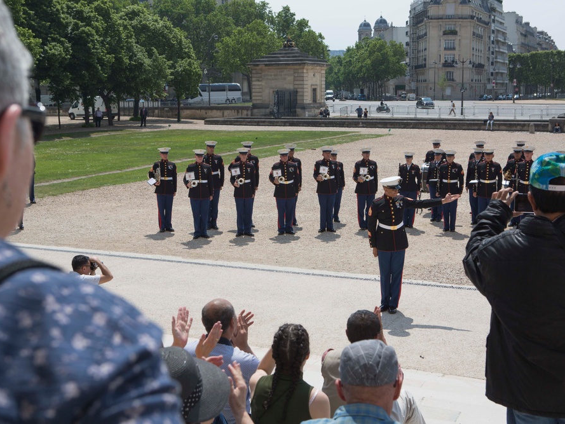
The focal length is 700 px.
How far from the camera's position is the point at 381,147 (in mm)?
35641

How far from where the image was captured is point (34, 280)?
3.21ft

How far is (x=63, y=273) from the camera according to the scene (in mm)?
1057

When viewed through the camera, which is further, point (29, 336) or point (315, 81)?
point (315, 81)

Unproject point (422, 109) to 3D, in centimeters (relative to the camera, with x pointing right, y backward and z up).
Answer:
(1508, -7555, 1110)

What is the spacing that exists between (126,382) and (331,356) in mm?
3809

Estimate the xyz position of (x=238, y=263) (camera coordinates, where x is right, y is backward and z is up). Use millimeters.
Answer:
(-792, -12638, -930)

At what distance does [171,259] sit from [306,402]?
921 centimetres

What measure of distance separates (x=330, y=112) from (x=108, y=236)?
6063 cm

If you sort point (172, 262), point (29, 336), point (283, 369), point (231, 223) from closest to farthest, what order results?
point (29, 336) < point (283, 369) < point (172, 262) < point (231, 223)

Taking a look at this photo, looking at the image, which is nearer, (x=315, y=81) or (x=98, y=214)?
(x=98, y=214)

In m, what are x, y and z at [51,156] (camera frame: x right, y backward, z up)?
(-10.75, -32.50, 2.57)

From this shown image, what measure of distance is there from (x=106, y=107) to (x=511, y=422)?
52815 millimetres

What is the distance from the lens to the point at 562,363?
3.44 m

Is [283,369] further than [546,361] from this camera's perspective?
Yes

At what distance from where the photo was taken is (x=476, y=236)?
12.4ft

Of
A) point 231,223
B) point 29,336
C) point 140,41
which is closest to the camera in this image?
point 29,336

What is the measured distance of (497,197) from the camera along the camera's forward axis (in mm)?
3980

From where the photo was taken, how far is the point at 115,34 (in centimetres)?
5052

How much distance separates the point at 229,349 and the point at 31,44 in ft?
124

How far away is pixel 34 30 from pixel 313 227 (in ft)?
106

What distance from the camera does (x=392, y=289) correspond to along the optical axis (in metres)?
10.00

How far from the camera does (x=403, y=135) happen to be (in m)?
43.7
